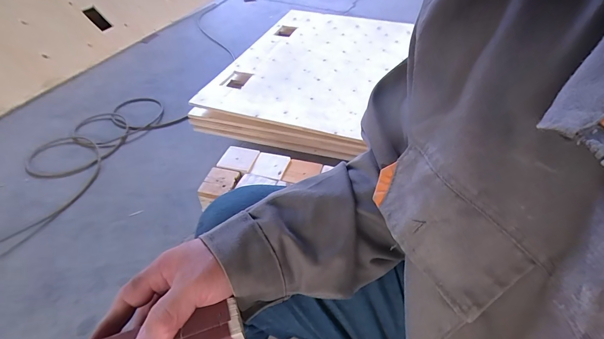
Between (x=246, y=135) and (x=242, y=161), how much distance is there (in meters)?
0.288

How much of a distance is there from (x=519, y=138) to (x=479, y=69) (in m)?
0.050

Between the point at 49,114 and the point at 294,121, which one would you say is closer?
the point at 294,121

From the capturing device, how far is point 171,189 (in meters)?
1.091

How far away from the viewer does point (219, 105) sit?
1.085 metres

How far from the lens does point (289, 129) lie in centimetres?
104.6

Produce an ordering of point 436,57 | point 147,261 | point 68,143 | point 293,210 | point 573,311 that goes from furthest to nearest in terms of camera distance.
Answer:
point 68,143, point 147,261, point 293,210, point 436,57, point 573,311

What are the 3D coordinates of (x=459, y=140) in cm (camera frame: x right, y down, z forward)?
(10.2, -1.9, 19.7)

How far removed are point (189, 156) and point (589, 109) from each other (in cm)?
121.9

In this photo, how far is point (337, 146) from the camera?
1.030 m

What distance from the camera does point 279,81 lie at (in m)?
1.255

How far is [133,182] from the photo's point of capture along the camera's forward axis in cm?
109.2

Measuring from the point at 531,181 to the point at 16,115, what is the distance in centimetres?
175.7

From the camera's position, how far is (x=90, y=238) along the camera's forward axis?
0.934 m

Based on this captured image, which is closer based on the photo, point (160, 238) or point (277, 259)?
point (277, 259)

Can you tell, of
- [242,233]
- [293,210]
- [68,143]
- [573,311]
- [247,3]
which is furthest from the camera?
[247,3]

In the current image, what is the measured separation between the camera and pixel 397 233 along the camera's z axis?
221 mm

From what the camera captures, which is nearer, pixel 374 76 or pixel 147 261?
pixel 147 261

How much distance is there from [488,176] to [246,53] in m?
1.385

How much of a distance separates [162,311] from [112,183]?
1.019 metres

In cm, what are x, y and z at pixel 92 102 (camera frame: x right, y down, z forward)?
(-96.8, -31.1, 140.0)

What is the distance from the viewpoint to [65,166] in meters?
1.133

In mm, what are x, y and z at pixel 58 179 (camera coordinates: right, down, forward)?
(-875, 35, 1092)
